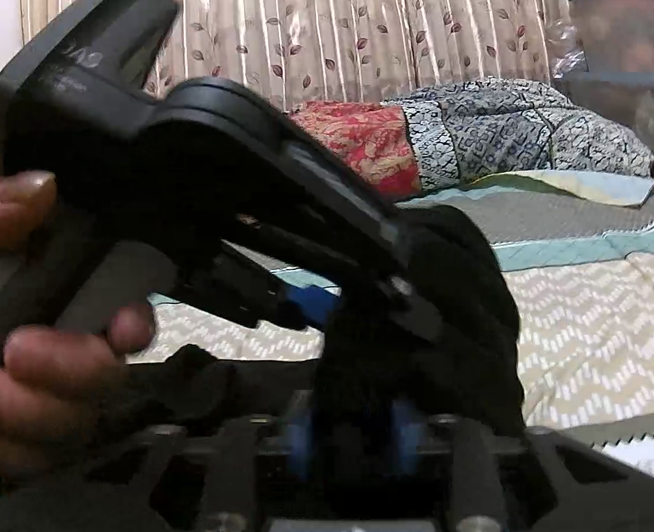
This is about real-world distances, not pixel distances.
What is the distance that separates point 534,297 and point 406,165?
46.2 cm

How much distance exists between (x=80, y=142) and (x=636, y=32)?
4.168ft

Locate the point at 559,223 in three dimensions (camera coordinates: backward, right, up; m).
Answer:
(-0.575, 0.344, 0.069)

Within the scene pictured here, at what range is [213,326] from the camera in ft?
1.655

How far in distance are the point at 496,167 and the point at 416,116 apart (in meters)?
0.192

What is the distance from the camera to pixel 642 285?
36.8 centimetres

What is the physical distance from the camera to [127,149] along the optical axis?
4.01 inches

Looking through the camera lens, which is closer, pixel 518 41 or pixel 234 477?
pixel 234 477

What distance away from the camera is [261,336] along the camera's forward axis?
45.6cm

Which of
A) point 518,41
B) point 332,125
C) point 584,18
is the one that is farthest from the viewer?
point 518,41

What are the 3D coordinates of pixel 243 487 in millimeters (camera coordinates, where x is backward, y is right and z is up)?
(-64, -14, -36)

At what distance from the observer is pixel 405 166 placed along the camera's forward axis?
80.2cm

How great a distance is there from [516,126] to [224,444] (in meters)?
0.888

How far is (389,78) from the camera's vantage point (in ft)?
4.549

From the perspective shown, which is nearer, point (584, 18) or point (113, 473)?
point (113, 473)

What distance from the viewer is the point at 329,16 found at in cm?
130.4

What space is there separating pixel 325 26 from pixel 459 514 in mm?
1527

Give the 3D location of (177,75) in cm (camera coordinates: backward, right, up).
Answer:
(-139.5, -54.6, 69.3)

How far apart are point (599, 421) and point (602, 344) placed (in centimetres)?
9.7

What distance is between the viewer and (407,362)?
13.7 centimetres

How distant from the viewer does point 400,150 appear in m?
0.808

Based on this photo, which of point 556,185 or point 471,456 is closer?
point 471,456

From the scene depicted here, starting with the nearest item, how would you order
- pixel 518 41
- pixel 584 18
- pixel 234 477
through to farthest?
pixel 234 477, pixel 584 18, pixel 518 41
